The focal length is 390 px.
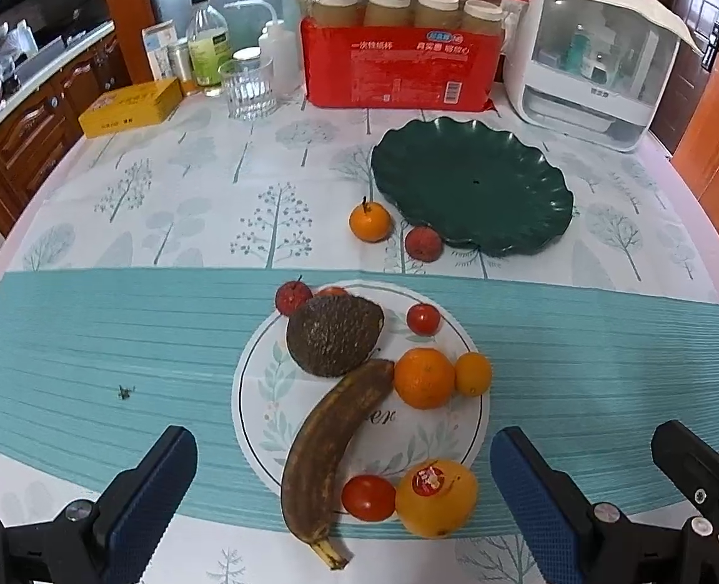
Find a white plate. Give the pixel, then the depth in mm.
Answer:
(255, 396), 288 mm

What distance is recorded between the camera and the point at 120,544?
57 mm

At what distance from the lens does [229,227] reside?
395 millimetres

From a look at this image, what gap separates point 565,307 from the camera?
13.53 inches

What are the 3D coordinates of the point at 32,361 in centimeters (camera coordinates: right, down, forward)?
(-34.7, 6.5, 29.4)

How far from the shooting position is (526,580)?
20.4 centimetres

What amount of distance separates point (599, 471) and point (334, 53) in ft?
1.862

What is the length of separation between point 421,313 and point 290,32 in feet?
1.689

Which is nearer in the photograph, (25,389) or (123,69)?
(25,389)

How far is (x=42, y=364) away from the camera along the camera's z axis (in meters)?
0.293

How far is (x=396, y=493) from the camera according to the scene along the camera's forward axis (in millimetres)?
223

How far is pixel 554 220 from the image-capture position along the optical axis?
384mm

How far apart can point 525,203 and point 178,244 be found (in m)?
0.395

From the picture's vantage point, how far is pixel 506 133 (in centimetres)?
47.8

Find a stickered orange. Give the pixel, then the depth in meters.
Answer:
(436, 496), 0.201 meters

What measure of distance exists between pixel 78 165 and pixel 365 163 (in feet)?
1.589

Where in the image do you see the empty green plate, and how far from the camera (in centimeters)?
(474, 184), 43.3 centimeters

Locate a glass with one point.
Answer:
(249, 87)

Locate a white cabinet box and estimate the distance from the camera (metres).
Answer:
[586, 47], 0.453 metres

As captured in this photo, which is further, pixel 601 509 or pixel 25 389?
pixel 25 389

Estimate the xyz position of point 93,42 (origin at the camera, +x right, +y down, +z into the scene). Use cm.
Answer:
(-125.4, -126.7, 123.4)

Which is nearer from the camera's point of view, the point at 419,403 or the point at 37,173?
the point at 419,403

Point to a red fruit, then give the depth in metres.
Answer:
(424, 243), 0.350 metres
